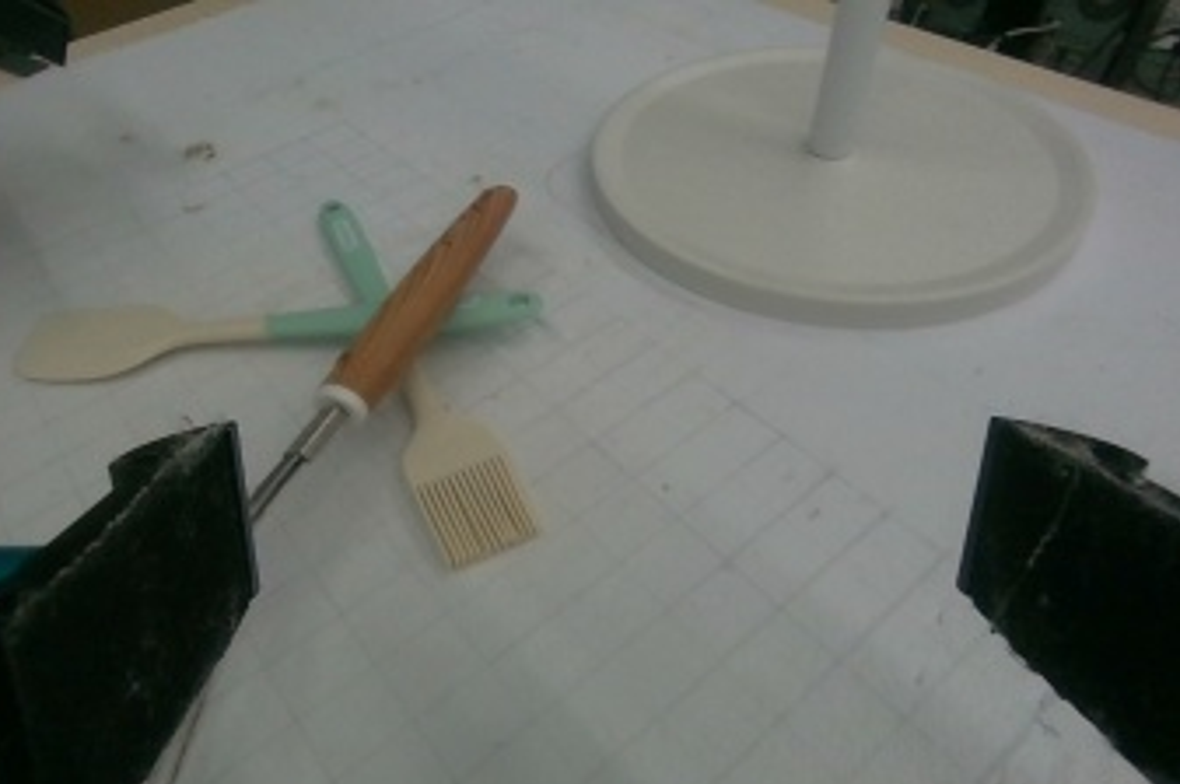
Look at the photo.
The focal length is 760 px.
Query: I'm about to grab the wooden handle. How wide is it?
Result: 1.9 cm
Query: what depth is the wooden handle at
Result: 23.4 cm
